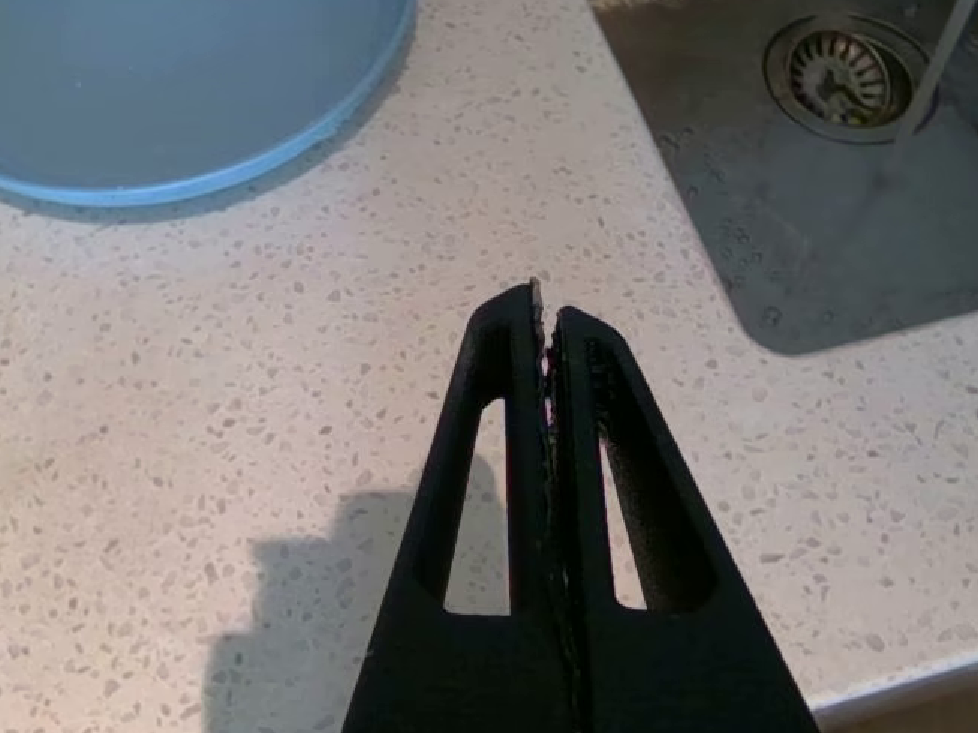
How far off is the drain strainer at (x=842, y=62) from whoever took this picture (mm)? 655 millimetres or so.
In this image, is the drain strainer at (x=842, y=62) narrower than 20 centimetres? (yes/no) Yes
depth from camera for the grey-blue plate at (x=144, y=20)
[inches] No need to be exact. I'd estimate 15 inches.
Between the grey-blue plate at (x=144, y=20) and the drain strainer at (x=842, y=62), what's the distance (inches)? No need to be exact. Roughly 19 inches.
